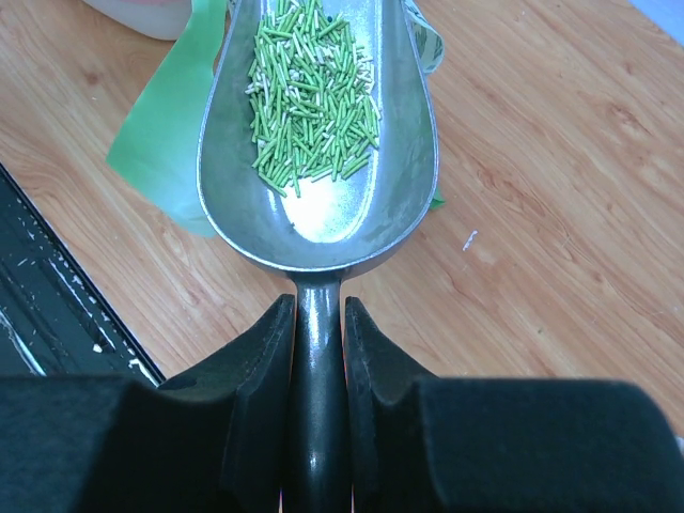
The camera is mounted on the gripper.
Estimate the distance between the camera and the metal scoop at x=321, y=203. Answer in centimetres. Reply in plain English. The depth of the metal scoop at x=321, y=203 is 15.9 cm.
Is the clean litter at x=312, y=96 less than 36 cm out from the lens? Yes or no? yes
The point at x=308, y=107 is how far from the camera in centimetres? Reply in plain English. The point at x=308, y=107 sits 16.6 cm from the camera.
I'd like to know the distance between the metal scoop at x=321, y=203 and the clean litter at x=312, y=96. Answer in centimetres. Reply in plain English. Straight-line distance, the metal scoop at x=321, y=203 to the clean litter at x=312, y=96: 4.5 cm.
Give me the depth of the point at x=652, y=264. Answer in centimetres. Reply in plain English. Judging by eye, the point at x=652, y=264 is 42.5 cm from the camera.
